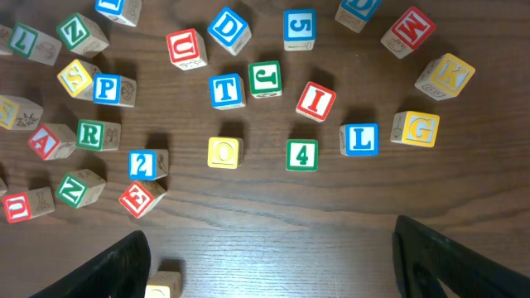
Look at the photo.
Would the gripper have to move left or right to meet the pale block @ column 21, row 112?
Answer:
left
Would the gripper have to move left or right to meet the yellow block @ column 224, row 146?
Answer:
left
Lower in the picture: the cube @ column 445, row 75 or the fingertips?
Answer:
the fingertips
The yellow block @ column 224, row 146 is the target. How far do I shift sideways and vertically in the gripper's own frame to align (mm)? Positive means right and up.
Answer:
(-39, -39)
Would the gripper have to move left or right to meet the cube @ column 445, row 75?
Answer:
right
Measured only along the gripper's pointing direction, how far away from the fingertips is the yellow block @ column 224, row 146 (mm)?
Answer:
173
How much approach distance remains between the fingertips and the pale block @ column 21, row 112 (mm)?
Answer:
209
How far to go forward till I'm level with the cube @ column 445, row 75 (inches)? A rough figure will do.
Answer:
7
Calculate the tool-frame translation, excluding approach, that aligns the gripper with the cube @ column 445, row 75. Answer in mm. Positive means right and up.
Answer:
(168, 30)
